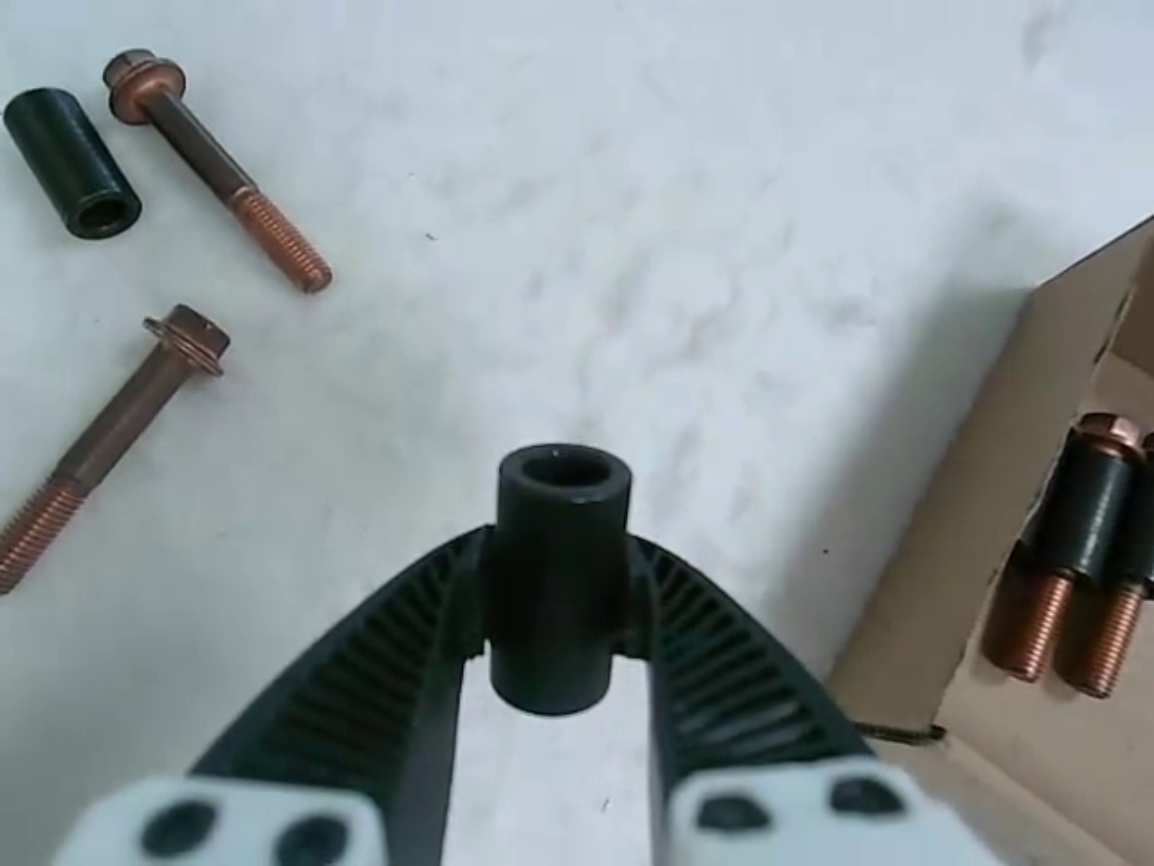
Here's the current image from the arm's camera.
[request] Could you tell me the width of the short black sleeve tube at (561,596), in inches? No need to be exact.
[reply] 1
